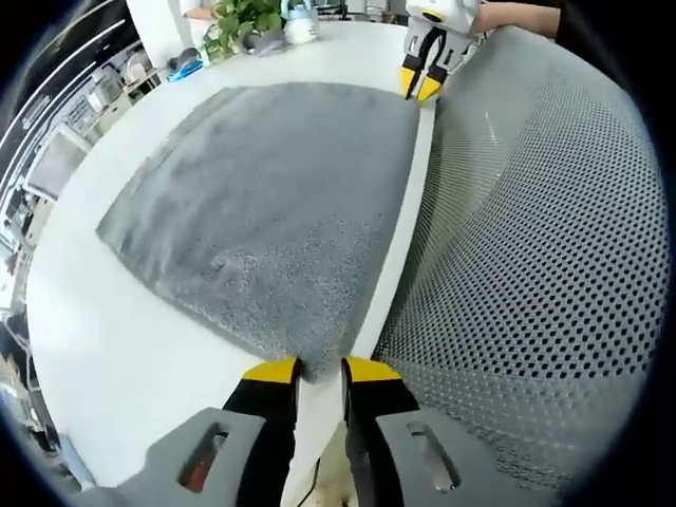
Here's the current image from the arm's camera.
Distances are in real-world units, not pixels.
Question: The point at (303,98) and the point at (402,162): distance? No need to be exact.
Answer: 173 mm

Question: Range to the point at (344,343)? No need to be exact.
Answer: 127 mm

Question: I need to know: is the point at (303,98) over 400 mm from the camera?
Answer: no

